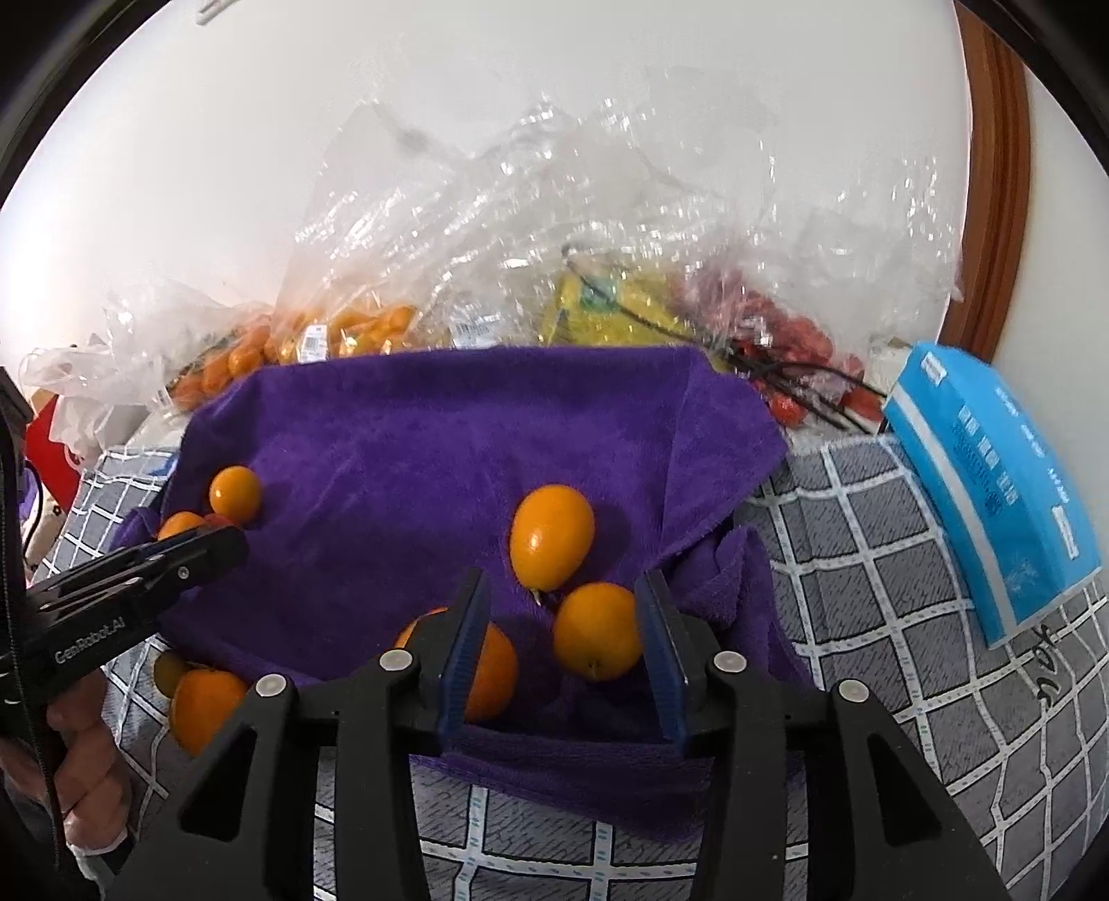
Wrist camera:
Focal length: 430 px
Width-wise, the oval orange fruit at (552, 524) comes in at 0.030 m.
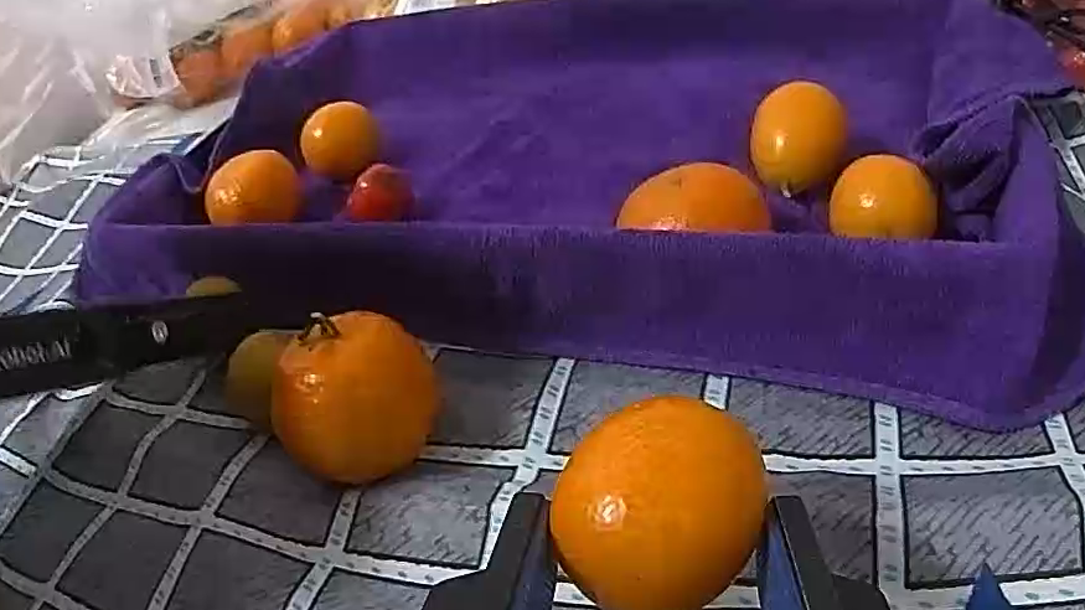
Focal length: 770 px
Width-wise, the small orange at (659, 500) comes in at 0.031 m.
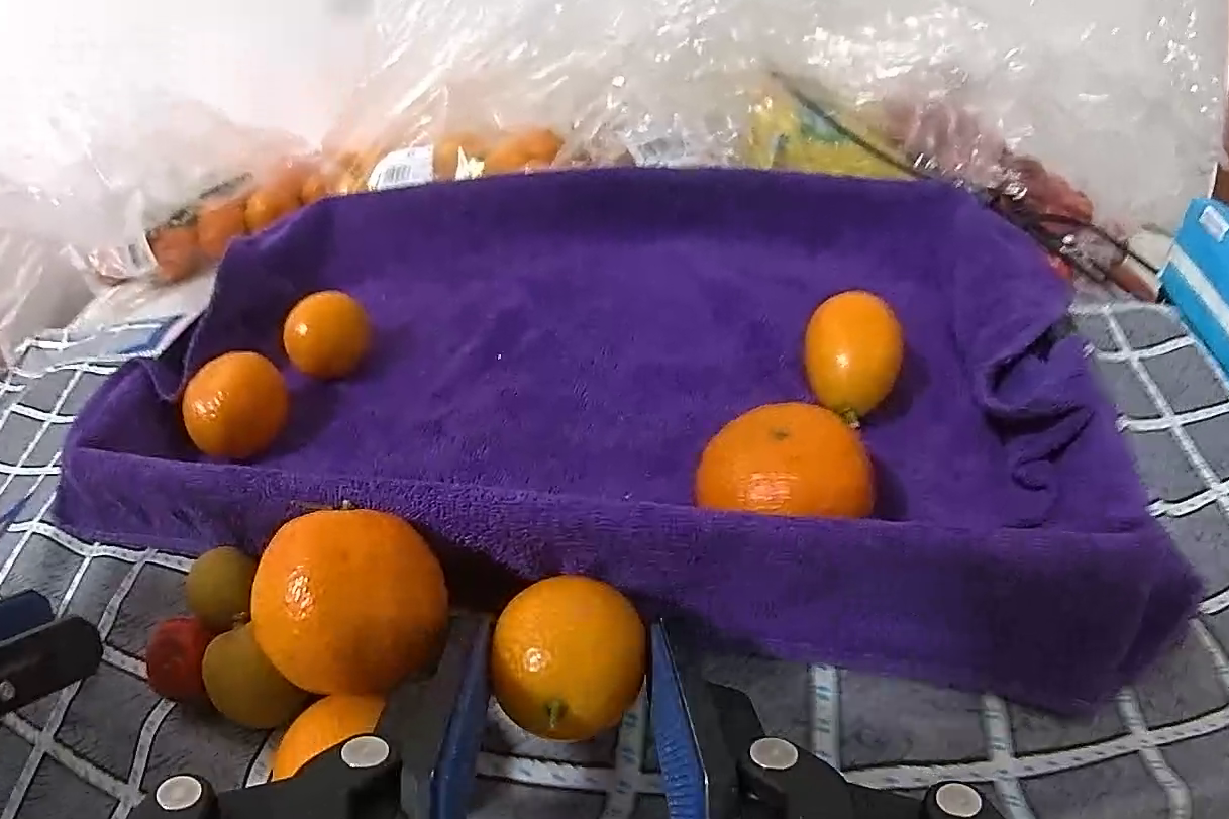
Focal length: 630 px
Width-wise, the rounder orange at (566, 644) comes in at 0.028 m.
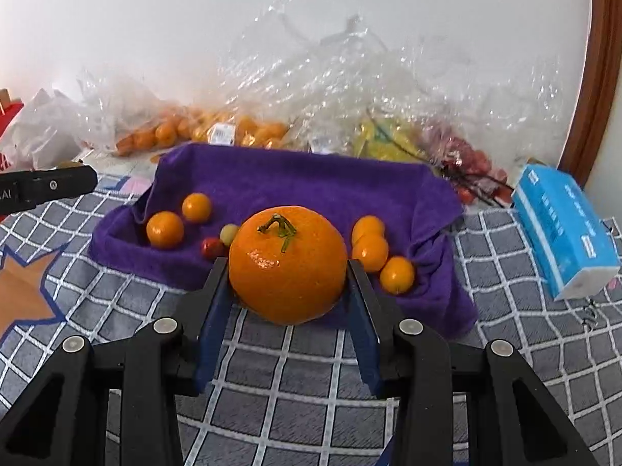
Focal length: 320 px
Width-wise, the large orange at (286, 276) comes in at 0.041 m.
